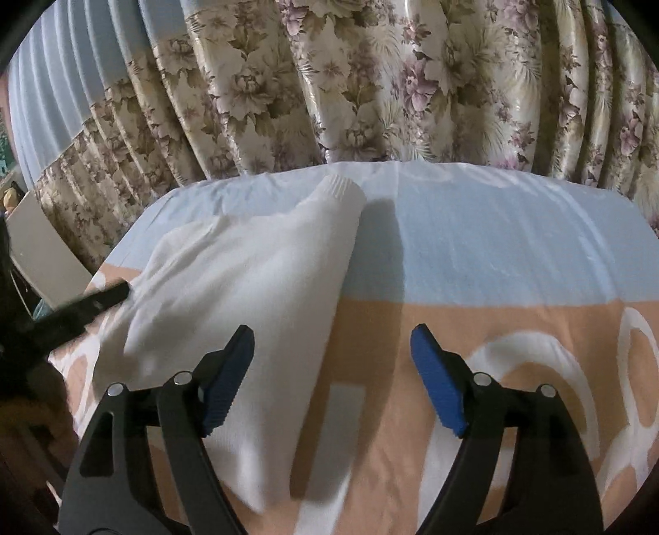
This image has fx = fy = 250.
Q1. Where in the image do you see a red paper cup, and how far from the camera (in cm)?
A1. I'd need a view that shows the red paper cup, and this one doesn't.

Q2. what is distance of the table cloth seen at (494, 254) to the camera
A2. Looks like 20.3 centimetres.

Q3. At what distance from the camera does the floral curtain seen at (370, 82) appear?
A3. 47.1 centimetres.

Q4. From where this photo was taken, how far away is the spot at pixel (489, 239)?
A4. Somewhere near 21.6 centimetres.

